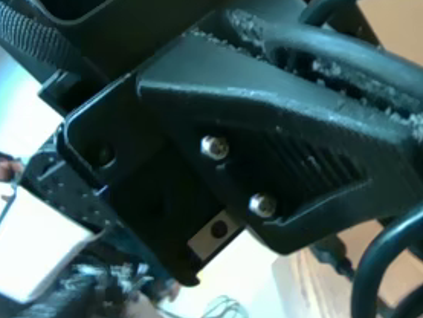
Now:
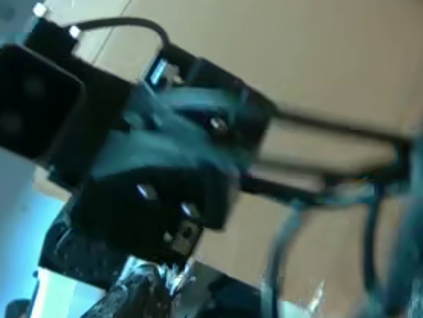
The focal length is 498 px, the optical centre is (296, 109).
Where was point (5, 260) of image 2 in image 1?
out of view
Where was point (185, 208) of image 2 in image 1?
moved
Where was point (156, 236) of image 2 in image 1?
moved
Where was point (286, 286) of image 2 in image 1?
hidden
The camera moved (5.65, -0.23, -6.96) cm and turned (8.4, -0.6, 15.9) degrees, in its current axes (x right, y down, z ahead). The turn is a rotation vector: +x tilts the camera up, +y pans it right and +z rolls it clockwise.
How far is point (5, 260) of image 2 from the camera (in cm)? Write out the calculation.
Match in image 1: out of view, so can't triangulate
Estimated depth ≈ 357.3 cm
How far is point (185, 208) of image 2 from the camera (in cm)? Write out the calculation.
Match in image 1: it moved, so can't triangulate
Estimated depth ≈ 22.3 cm
